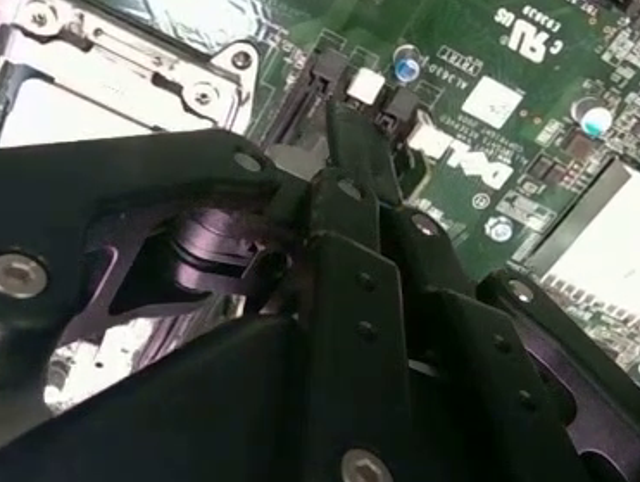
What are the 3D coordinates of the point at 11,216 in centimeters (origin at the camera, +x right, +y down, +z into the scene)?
(-3.6, -0.3, 7.9)

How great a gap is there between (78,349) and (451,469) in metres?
0.185

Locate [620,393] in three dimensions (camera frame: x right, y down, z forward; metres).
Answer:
(0.047, 0.024, 0.111)

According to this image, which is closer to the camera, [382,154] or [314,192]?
[314,192]

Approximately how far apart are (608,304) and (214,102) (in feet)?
0.469

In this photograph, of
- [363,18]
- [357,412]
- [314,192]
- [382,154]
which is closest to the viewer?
[357,412]

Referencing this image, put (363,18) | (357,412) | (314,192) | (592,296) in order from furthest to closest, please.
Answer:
1. (592,296)
2. (363,18)
3. (314,192)
4. (357,412)

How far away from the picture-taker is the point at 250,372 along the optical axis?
0.269 feet

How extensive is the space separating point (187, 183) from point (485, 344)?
0.050 metres

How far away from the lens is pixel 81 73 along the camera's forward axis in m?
0.176

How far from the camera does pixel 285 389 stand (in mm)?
81

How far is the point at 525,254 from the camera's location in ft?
0.715

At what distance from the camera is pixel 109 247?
0.097m

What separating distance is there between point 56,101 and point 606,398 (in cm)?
14.9

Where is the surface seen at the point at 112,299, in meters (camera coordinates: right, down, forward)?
(-0.031, 0.009, 0.103)

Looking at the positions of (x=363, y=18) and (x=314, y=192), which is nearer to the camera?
(x=314, y=192)

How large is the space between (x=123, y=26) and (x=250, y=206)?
0.273 feet

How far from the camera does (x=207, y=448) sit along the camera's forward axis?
0.070 metres

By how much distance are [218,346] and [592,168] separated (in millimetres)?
153

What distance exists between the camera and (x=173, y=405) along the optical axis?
0.238ft

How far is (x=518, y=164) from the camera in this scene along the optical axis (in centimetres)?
20.0

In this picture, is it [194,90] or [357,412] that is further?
[194,90]

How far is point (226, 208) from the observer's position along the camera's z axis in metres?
0.113
